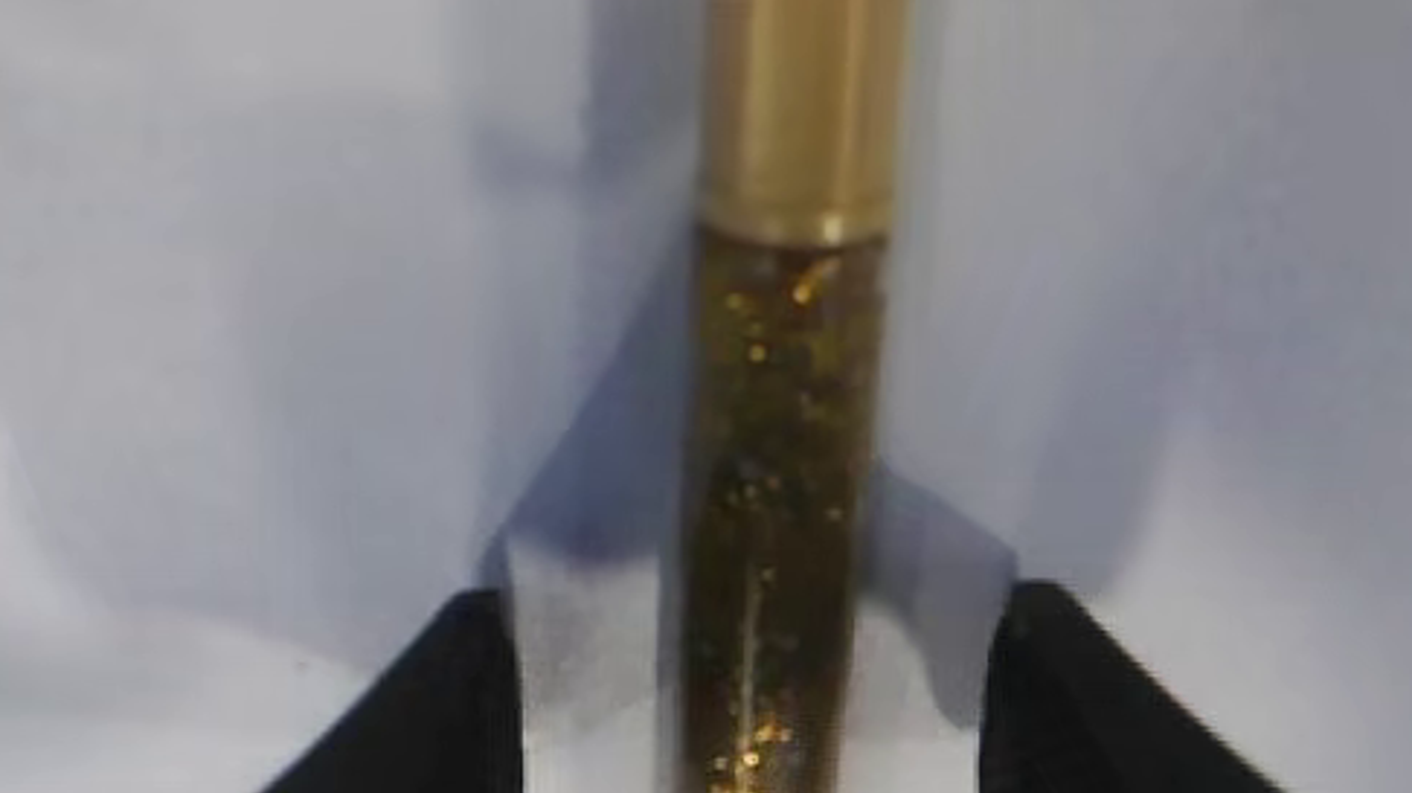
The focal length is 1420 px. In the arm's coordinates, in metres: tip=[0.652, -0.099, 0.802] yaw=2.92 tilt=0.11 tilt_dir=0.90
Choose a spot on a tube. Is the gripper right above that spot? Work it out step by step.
Tube: pixel (780, 562)
Going straight down, the gripper lands at: (745, 629)
Error right in the image ≈ 0.003 m
Error up in the image ≈ 0.014 m
Image right, in the arm's axes = (cos(yaw), sin(yaw)) = (cos(2.92), sin(2.92)) = (-0.976, 0.220)
Image up, in the arm's axes = (-sin(yaw), cos(yaw)) = (-0.220, -0.976)
Move = error right · image right + error up · image up = 0.003 · (-0.976, 0.220) + 0.014 · (-0.220, -0.976) = (-0.006, -0.013) m
New position = tip + move = (0.652, -0.099) + (-0.006, -0.013) = (0.646, -0.112) m
Distance to move = √((-0.006)² + (-0.013)²) = 0.014 m
Lined up (within 0.02 m)? 0.014 < 0.02, so yes
